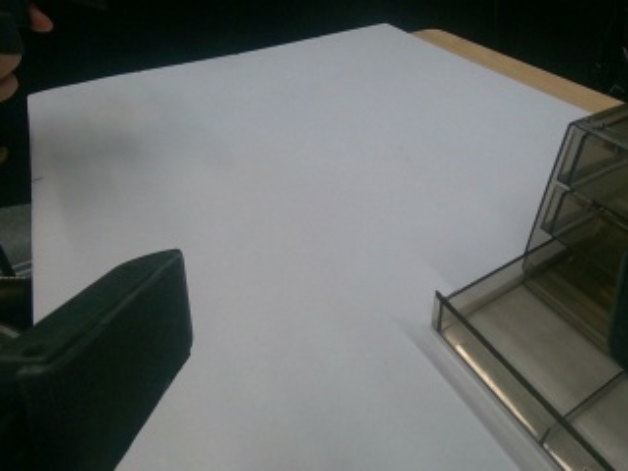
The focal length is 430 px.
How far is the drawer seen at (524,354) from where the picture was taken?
Its depth is about 215 mm.
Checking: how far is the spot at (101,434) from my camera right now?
Maybe 66 mm.
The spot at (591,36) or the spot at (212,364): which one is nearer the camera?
That would be the spot at (212,364).
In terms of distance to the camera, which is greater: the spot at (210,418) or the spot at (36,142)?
The spot at (36,142) is the farther one.
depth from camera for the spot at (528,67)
The depth is 557 mm.
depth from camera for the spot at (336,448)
It's roughly 191 mm from the lens.
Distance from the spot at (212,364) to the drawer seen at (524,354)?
Roughly 165 mm.
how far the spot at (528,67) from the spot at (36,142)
~591 mm
